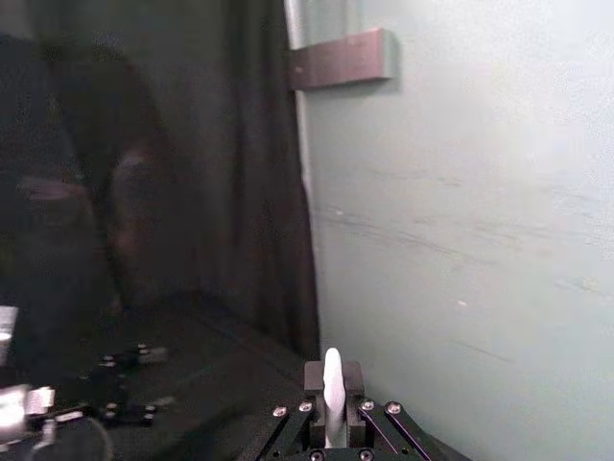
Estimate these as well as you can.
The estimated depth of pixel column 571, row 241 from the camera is 59 centimetres.
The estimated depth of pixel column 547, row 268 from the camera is 62 centimetres.
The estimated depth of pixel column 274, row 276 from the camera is 104 centimetres.
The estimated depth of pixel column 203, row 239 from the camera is 96 centimetres.
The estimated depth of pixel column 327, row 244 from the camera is 100 centimetres.
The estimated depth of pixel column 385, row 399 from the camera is 99 centimetres.
